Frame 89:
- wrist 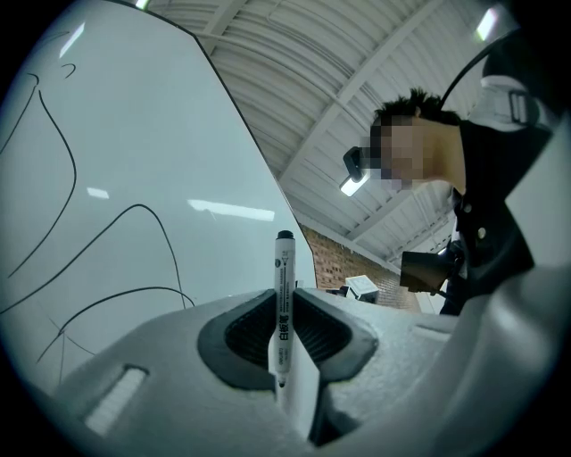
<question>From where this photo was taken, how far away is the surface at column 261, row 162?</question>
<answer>42.5 centimeters</answer>
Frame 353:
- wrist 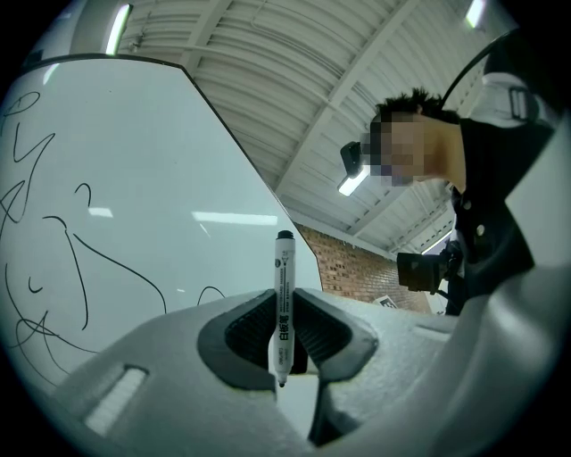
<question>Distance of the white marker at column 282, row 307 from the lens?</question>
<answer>10.0 centimeters</answer>
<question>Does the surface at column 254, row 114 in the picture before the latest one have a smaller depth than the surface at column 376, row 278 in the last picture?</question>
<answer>yes</answer>
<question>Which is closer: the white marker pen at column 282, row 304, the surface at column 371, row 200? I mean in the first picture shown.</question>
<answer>the white marker pen at column 282, row 304</answer>
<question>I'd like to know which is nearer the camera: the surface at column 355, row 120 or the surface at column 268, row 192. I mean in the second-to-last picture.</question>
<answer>the surface at column 268, row 192</answer>
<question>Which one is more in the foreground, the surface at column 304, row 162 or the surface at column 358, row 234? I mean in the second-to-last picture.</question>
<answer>the surface at column 304, row 162</answer>
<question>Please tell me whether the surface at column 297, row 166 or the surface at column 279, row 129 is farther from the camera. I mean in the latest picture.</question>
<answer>the surface at column 297, row 166</answer>
